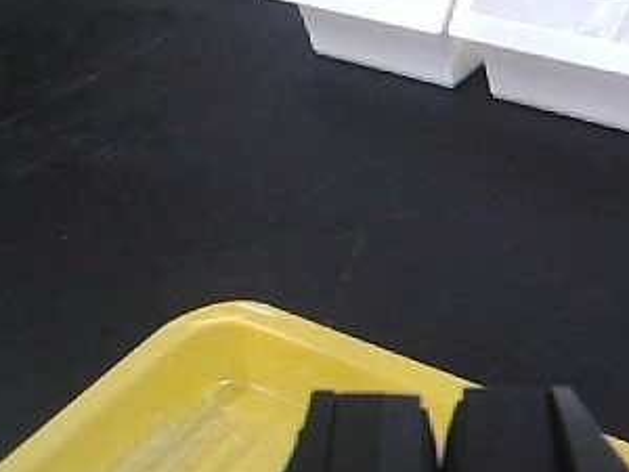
Tell me the distance between the camera and the spot at pixel (x=248, y=36). Answer: In camera coordinates, the spot at pixel (x=248, y=36) has a depth of 82.0 cm.
I'd like to know which is nearer the camera: the spot at pixel (x=284, y=428) or the spot at pixel (x=95, y=242). Answer: Of the spot at pixel (x=284, y=428) and the spot at pixel (x=95, y=242), the lower depth value goes to the spot at pixel (x=284, y=428).
Compute the depth of the spot at pixel (x=531, y=378) in camera coordinates. Answer: The distance from the camera to the spot at pixel (x=531, y=378) is 46.5 cm.
